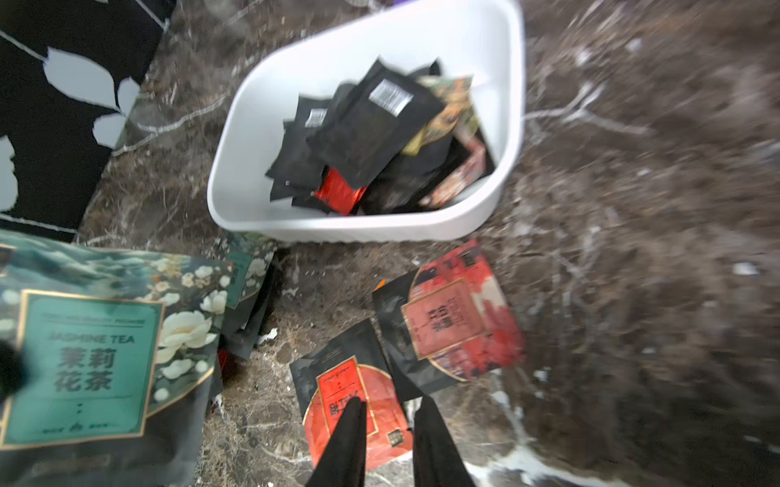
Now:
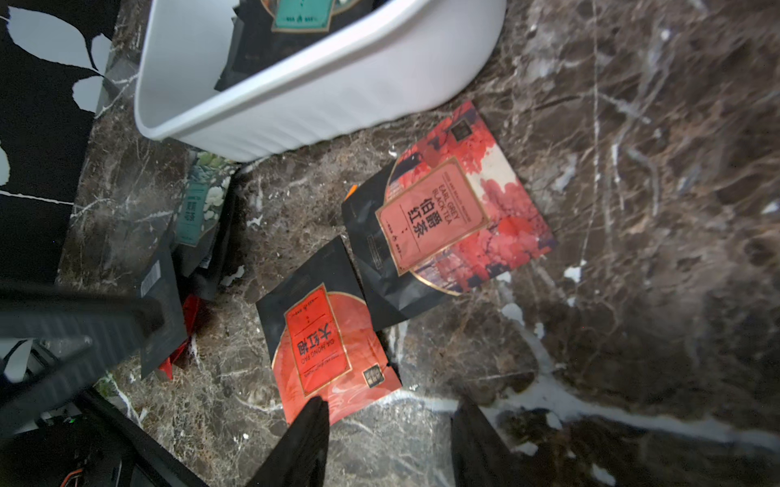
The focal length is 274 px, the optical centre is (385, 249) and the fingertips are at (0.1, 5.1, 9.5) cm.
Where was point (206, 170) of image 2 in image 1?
[247, 240]
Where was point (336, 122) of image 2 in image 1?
[377, 238]
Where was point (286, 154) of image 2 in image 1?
[324, 241]
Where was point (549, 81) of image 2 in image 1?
[527, 239]
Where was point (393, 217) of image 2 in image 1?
[415, 313]
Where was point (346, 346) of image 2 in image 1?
[373, 411]
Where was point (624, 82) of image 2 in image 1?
[572, 252]
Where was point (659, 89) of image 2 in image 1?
[593, 263]
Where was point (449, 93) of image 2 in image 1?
[462, 235]
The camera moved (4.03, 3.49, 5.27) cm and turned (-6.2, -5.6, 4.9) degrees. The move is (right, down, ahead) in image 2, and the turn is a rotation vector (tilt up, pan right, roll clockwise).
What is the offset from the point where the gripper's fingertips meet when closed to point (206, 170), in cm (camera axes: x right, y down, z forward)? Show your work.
In image 1: (247, 240)
Lens distortion: small
With the camera's turn undone = (247, 240) rotated by (6.2, 5.6, -4.9) degrees = (277, 221)
Parallax in x = 277 - 206 = 71 px
Pixels from centre = 277 - 385 = -108 px
Depth = (focal length * move right - pixels from centre * move ahead) / parallax = (274 * 4.03 - (-108) * 5.27) / 71 = (1104.22 - (-569.16)) / 71 = 1673.38 / 71 = 23.6 cm
Right of the camera ≈ -15.4 cm
Down from the camera ≈ -6.4 cm
From the fingertips = (right, down, depth) - fingertips = (-15.4, -6.4, 23.6) - (0.1, 5.1, 9.5) = (-15.5, -11.5, 14.1) cm
Between the fingers? no
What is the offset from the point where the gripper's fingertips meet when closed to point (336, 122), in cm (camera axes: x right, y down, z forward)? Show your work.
In image 1: (377, 238)
Lens distortion: small, but non-square pixels can throw off triangulation
Estimated depth ≈ 15.4 cm
Right of the camera ≈ -2.7 cm
Down from the camera ≈ -6.7 cm
From the fingertips = (right, down, depth) - fingertips = (-2.7, -6.7, 15.4) - (0.1, 5.1, 9.5) = (-2.8, -11.8, 5.9) cm
Between the fingers? no
